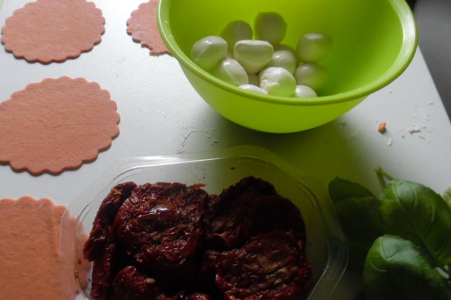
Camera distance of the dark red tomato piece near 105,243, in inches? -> 9.8 in
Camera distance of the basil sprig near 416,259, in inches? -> 8.2 in
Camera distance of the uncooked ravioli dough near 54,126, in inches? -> 12.8 in
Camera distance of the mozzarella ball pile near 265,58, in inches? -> 11.8 in
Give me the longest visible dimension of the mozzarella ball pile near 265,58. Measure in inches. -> 3.2 in
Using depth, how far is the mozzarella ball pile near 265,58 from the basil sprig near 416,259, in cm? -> 14.5 cm
